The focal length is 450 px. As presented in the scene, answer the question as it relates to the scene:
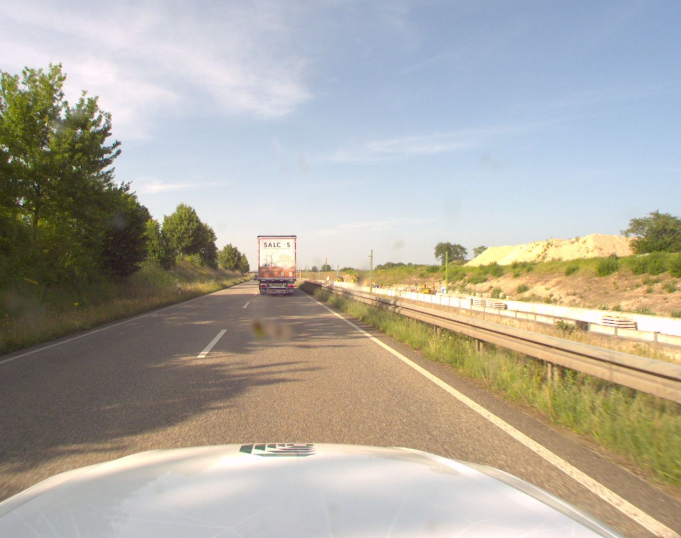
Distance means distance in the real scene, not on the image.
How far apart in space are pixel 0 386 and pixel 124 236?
72.4 feet

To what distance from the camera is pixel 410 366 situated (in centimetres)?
755

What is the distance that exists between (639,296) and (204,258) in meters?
57.5

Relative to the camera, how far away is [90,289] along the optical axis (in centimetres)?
2127

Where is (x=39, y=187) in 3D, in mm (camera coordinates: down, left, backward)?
(-3331, 12505, -17103)

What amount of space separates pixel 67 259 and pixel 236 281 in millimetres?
46341

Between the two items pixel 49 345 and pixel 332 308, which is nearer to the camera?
pixel 49 345

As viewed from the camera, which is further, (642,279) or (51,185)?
(642,279)

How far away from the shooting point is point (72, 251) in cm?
2171

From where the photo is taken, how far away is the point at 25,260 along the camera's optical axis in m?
16.5

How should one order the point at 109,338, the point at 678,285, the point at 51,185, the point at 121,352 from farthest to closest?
the point at 678,285 > the point at 51,185 > the point at 109,338 > the point at 121,352

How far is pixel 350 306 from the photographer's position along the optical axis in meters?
17.7

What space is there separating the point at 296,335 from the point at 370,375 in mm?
4564

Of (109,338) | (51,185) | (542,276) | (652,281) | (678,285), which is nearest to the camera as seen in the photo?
(109,338)

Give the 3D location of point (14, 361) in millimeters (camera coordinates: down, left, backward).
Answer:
(1667, 5973, -7438)

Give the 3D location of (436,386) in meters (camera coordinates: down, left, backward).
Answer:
(1.54, -1.21, -6.28)

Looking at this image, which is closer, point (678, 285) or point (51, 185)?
point (51, 185)

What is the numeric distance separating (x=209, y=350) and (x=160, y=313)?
10.1 meters

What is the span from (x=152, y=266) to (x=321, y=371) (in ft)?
116

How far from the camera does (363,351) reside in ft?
29.4

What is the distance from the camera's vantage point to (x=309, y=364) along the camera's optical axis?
7.56m

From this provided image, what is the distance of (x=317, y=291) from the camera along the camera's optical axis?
30.1 metres

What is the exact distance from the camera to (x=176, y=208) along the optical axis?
195 feet
